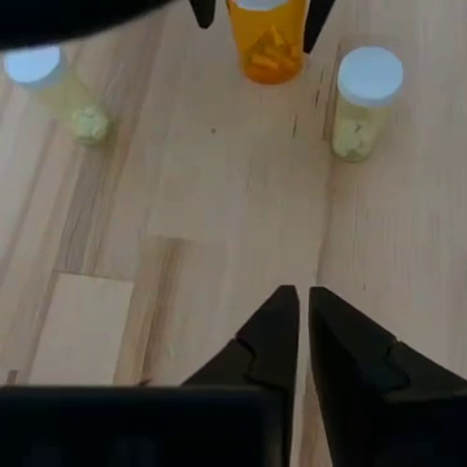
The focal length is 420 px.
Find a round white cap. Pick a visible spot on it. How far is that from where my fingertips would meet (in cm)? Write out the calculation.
Where the fingertips would meet: at (309, 311), depth ~ 11.0 cm
Round white cap: at (35, 65), depth ~ 18.5 cm
Ahead = object depth - fingertip depth = 18.5 - 11.0 = 7.5 cm
Right of the fingertips ~ -11.4 cm
Down from the fingertips ~ -9.6 cm
Total distance = sqrt(ahead**2 + right**2 + down**2) = sqrt(7.5**2 + (-11.4)**2 + (-9.6)**2) = 16.7 cm
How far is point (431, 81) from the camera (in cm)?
24.1
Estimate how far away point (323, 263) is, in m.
0.216
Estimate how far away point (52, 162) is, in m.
0.240
